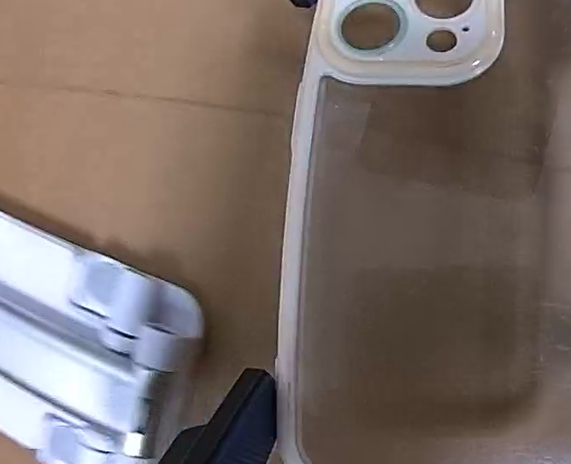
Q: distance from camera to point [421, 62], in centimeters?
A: Estimated at 11.3 cm.
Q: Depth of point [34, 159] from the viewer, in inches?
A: Close to 6.7 in.
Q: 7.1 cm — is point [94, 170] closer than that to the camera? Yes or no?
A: No
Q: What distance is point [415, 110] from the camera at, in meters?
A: 0.139 m from the camera.
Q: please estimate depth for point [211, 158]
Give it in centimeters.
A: Close to 16.0 cm.
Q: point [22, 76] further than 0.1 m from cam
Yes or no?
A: Yes
